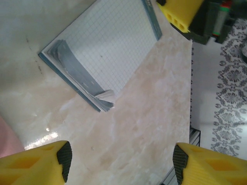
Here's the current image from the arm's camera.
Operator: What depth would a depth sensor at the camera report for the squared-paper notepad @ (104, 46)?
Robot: Close to 17.5 cm.
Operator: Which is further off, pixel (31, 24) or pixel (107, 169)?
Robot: I think pixel (107, 169).
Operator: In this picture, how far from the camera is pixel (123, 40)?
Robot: Close to 19.4 cm.
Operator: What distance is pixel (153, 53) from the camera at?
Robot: It's about 24.1 cm away.
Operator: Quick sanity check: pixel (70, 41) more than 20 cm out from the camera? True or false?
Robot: False.
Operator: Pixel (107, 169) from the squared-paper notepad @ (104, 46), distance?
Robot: Just about 17.1 cm.
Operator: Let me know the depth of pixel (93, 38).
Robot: About 16.4 cm.
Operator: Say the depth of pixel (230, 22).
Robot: Maybe 13.8 cm.
